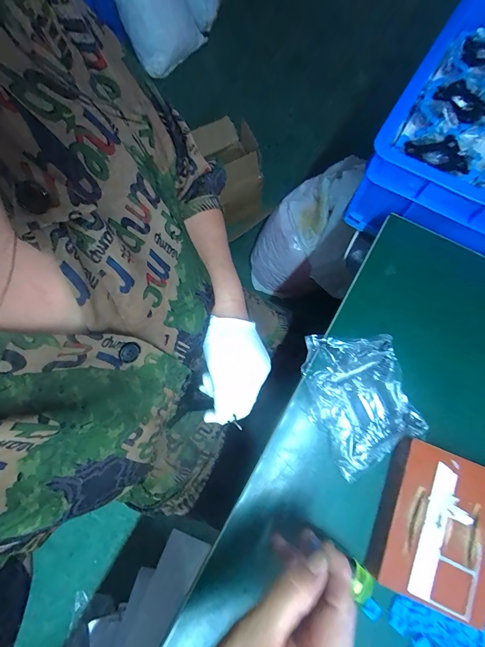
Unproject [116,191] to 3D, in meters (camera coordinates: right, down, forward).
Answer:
(-0.089, -0.092, 0.206)

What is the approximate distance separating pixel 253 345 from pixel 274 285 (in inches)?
33.49

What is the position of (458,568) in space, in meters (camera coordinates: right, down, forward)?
(0.203, 0.230, 0.265)

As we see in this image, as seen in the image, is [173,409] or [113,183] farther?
[173,409]

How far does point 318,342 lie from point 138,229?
237 mm

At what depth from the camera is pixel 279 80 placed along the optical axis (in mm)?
1285

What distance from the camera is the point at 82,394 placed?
0.191 m

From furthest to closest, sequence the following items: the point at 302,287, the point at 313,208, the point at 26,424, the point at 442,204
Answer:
the point at 302,287 → the point at 313,208 → the point at 442,204 → the point at 26,424

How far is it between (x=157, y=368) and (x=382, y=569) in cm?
28.2

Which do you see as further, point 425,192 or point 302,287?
point 302,287

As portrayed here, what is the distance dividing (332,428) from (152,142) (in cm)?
33.2

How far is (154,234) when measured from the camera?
0.780ft

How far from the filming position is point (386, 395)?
1.092ft

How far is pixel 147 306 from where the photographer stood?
23.6 centimetres

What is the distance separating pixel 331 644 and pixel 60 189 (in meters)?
0.317

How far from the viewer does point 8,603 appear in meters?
0.234

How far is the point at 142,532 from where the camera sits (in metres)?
0.949

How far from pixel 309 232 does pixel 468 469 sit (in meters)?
0.708

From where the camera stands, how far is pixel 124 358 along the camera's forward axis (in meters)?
0.223

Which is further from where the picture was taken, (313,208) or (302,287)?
(302,287)

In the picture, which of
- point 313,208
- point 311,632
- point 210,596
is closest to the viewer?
point 311,632

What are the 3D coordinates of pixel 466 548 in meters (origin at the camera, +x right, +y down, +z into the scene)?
(0.214, 0.215, 0.269)

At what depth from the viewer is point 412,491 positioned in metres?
0.285
